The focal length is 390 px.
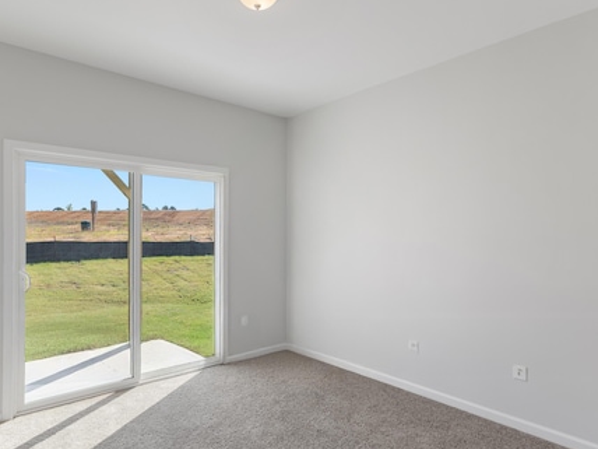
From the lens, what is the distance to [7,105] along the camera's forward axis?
110 inches

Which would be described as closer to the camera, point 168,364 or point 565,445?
point 565,445

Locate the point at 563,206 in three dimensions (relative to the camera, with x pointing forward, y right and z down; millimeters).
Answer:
(2648, 1735, -113)

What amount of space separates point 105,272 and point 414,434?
9.17 feet

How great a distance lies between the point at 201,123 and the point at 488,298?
3.06 m

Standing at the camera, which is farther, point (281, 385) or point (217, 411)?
point (281, 385)

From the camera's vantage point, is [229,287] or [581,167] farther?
[229,287]

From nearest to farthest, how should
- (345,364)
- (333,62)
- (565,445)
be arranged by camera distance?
(565,445) → (333,62) → (345,364)

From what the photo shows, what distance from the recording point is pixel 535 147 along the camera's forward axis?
2780 mm

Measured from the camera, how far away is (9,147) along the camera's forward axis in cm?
278

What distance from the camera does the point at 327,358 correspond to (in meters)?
4.18

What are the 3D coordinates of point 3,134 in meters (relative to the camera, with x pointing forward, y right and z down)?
(2.77, -2.19, -0.66)

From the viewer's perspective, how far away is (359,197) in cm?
392

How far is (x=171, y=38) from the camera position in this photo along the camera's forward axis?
2796 millimetres

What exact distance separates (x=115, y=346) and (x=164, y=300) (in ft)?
1.95

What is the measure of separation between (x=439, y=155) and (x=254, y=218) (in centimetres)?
204

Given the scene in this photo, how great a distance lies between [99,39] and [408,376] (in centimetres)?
370

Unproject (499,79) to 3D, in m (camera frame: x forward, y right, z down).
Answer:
(2.97, 1.47, -1.07)

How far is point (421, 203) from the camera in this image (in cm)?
343

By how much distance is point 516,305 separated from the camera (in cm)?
284

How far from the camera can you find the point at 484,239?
303 cm

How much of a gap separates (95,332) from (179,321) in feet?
2.66

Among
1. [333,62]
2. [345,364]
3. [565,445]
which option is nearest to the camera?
[565,445]
